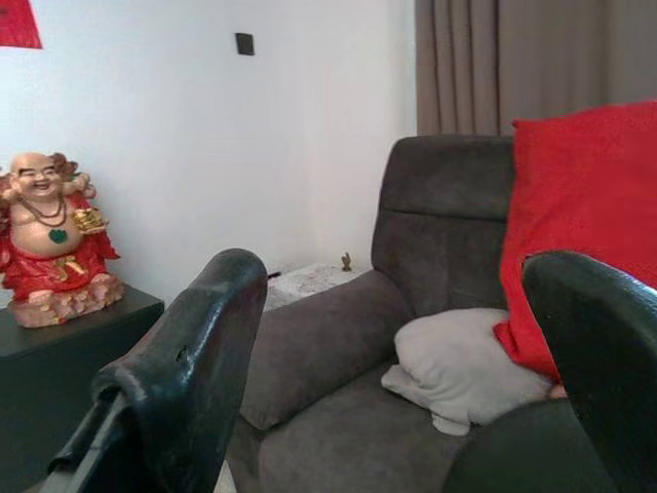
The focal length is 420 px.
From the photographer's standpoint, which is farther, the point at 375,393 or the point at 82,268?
the point at 82,268

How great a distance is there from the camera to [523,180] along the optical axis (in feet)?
2.847

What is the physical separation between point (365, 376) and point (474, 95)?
0.882 metres

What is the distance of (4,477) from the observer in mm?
929

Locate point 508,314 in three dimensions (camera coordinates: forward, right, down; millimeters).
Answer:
(779, 340, 135)

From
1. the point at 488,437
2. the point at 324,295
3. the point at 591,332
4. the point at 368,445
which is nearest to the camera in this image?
the point at 591,332

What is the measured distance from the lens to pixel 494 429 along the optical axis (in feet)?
1.157

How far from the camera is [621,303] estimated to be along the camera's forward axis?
70 mm

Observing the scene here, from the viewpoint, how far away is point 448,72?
50.70 inches

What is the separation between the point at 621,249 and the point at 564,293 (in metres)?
0.772

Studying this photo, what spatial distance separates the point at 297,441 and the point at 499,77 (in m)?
1.092

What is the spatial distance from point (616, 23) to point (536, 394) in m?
0.898

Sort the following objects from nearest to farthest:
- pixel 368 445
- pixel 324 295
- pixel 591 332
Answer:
pixel 591 332 → pixel 368 445 → pixel 324 295

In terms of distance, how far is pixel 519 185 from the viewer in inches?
34.24

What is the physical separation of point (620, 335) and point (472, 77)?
1333mm

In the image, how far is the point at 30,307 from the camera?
106.6 cm

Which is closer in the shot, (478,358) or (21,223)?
(478,358)

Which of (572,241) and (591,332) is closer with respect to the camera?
(591,332)

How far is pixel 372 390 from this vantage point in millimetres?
844

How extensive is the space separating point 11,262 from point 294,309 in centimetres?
76.2

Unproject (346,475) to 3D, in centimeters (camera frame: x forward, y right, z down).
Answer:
(66.8, 2.8, 37.6)

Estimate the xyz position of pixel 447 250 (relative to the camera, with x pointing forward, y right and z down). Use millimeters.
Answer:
(1019, 292, 17)

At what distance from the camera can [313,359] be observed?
2.806 feet
